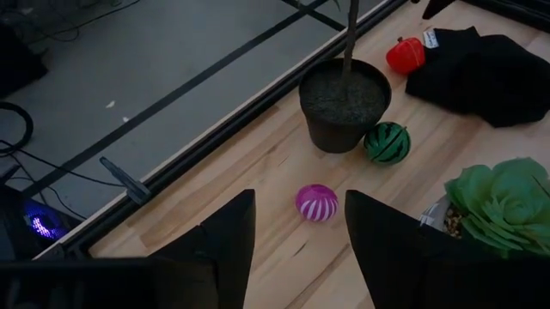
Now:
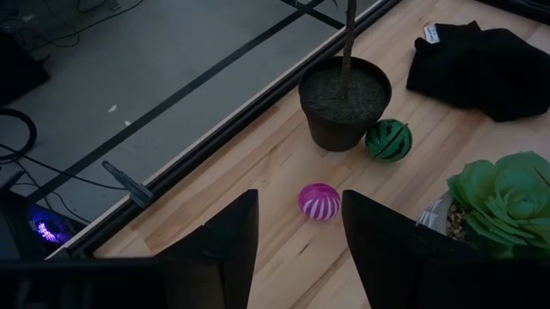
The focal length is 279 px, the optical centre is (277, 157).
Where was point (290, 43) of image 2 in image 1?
[291, 43]
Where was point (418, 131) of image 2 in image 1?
[417, 135]
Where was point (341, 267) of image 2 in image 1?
[337, 268]
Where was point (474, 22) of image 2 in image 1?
[473, 28]
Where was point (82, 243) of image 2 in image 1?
[78, 239]
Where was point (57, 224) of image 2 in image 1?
[52, 219]
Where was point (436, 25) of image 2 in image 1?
[434, 30]
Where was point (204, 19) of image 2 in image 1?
[205, 17]
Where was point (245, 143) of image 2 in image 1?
[244, 143]
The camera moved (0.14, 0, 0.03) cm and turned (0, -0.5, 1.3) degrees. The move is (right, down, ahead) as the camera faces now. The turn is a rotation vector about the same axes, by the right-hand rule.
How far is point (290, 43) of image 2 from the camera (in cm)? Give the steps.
Same point in image 1: (291, 43)
Lens distortion: small
Corrected for the turn = (291, 43) rotated by (0, 0.5, -1.3) degrees = (291, 43)
Shift in x = 291 − 290 = 1 px, too small to triangulate
Depth by eye ≈ 193.5 cm
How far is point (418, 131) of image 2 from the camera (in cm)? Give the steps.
Same point in image 1: (417, 135)
Lens distortion: small
Corrected for the turn = (417, 135) rotated by (0, 0.5, -1.3) degrees = (420, 132)
Shift in x = 420 − 418 = 2 px, too small to triangulate
Depth by eye ≈ 43.8 cm
